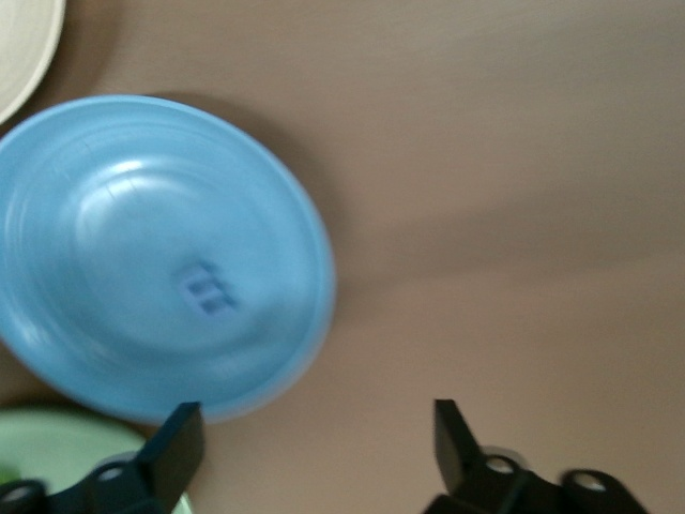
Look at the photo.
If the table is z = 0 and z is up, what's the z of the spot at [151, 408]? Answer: 24 mm
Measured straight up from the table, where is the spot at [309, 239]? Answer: 19 mm
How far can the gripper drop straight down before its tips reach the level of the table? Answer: 115 mm
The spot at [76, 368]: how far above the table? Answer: 20 mm
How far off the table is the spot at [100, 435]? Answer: 17 mm
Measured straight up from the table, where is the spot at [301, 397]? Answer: 0 mm
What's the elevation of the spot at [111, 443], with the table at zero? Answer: 15 mm
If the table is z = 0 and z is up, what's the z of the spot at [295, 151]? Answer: 0 mm
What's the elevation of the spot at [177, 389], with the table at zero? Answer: 16 mm
